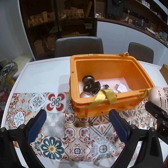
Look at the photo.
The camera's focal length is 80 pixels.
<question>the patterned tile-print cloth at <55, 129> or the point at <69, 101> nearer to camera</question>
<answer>The patterned tile-print cloth at <55, 129>.</answer>
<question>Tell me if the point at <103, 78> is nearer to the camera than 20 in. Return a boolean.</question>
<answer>True</answer>
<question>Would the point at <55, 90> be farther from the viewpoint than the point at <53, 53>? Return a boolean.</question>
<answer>False</answer>
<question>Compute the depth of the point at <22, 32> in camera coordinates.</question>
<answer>32.1 in.</answer>
